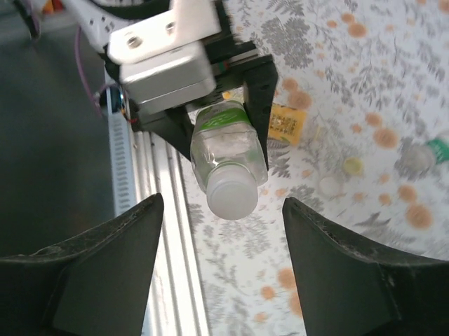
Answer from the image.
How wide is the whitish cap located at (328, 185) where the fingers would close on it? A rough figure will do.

0.04 metres.

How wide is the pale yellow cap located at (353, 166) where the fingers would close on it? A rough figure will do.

0.04 metres.

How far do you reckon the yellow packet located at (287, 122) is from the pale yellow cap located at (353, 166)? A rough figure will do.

0.14 metres.

